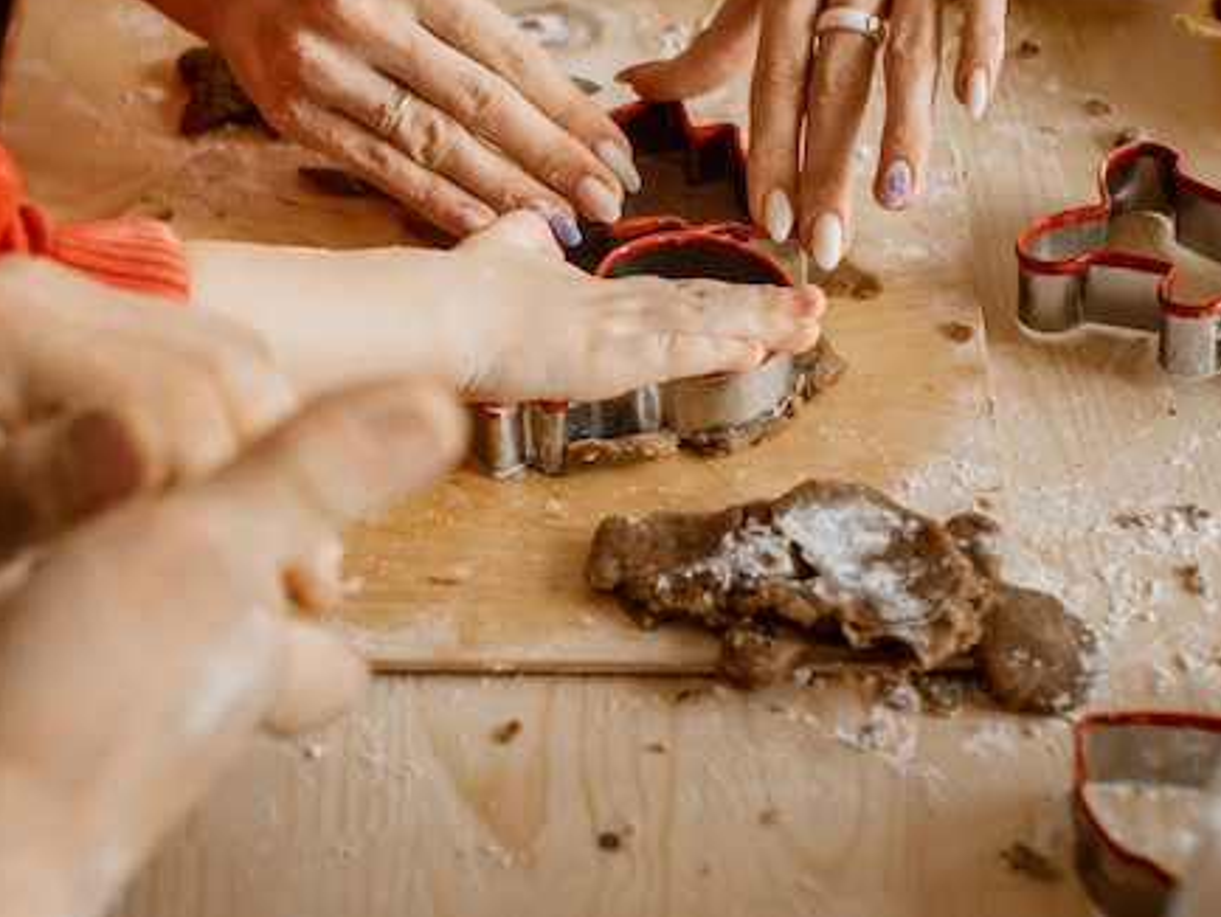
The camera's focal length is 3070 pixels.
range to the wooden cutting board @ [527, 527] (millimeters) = 930
